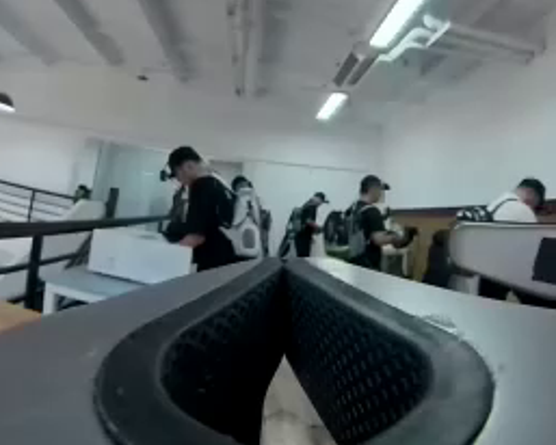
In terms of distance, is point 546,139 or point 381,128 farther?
point 381,128

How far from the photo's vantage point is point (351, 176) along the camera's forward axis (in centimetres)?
597.4

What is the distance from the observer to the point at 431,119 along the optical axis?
433.2 centimetres

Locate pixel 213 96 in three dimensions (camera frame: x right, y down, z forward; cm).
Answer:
(-124.8, -232.9, 576.8)

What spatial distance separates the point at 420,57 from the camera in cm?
339.1

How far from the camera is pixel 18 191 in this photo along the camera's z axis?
5317mm

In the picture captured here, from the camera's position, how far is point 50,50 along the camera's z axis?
188.12 inches

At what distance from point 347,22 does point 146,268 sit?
126.39 inches

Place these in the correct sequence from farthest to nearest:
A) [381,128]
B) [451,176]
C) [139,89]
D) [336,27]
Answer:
[381,128] > [139,89] > [451,176] > [336,27]

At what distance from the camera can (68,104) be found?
5283 millimetres

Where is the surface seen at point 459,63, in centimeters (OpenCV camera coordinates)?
(229.8, -180.8, 339.6)

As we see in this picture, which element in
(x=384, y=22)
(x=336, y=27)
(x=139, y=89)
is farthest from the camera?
(x=139, y=89)

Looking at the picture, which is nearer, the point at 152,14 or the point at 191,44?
the point at 152,14

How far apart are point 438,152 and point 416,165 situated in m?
0.557

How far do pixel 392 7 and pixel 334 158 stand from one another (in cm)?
401.9

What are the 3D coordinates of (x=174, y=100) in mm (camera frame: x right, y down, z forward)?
(-1984, -2203, 5668)

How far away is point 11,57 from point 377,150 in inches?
297.46

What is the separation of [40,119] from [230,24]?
14.507 ft

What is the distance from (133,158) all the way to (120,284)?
16.041ft

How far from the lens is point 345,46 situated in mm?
3683

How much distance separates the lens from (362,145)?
6.114 metres

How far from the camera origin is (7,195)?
527.4cm

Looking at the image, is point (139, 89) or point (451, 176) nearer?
point (451, 176)
